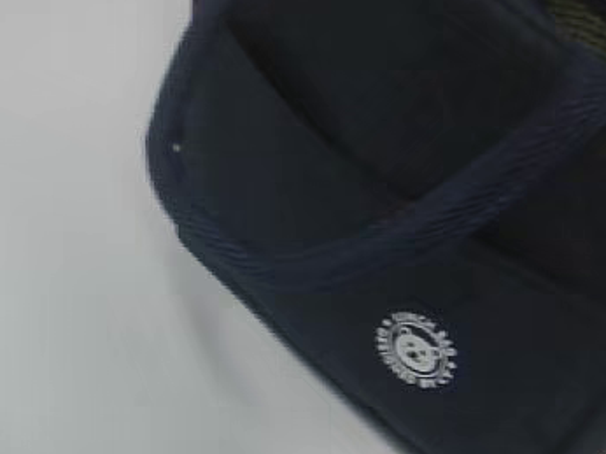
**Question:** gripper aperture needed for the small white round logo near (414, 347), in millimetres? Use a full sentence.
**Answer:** Side to side, the width of the small white round logo near (414, 347) is about 32mm.

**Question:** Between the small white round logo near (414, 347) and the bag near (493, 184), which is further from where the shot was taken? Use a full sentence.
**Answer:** Looking at the bag near (493, 184) and the small white round logo near (414, 347), the one further back is the small white round logo.

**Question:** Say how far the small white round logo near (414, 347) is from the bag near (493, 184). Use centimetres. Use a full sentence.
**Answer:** The direct distance between the small white round logo near (414, 347) and the bag near (493, 184) works out to 8.2cm.

